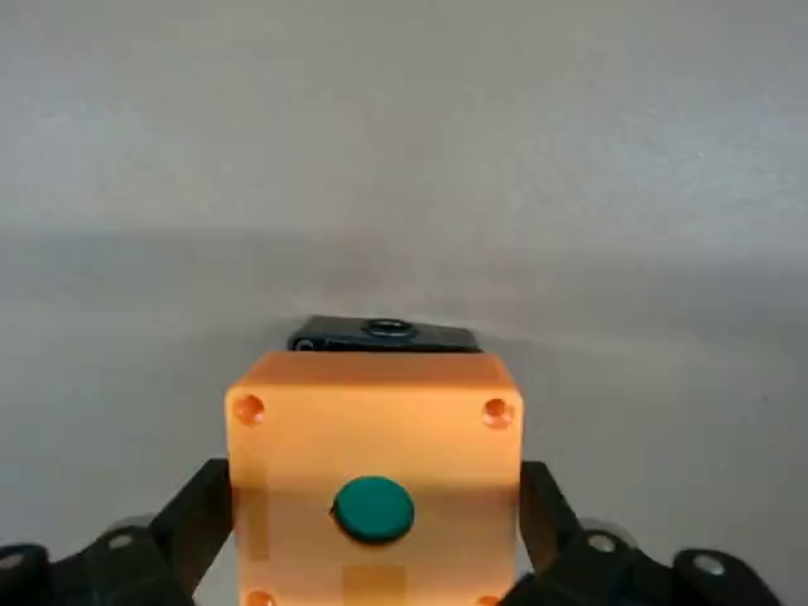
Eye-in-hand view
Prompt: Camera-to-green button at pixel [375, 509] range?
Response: roughly 0.129 m

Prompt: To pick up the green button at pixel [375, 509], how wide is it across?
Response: roughly 0.022 m

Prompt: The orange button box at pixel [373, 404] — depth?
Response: roughly 0.126 m

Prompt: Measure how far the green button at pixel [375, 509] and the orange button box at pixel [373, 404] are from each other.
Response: roughly 0.029 m

